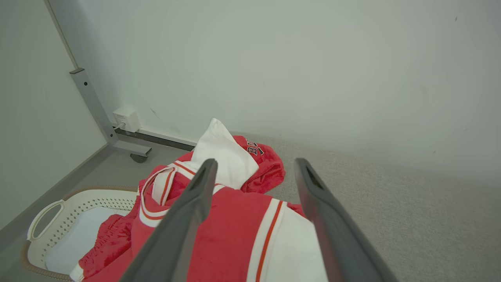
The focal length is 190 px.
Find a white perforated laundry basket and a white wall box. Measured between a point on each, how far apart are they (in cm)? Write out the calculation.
White perforated laundry basket: at (42, 212), depth ≈ 45.1 cm
White wall box: at (126, 120), depth ≈ 80.9 cm
Gap in the image plane ≈ 25.5 cm
Depth gap = 80.9 − 45.1 = 35.8 cm
Distance = √(gap in the image plane² + depth gap²) = √(25.5² + 35.8²) = 44.0 cm
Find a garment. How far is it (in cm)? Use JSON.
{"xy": [235, 222], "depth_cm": 17.1}
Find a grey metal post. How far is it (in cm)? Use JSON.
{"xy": [91, 105], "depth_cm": 66.6}
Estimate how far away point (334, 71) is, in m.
0.501
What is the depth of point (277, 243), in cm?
16.1
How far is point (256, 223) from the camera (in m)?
0.170
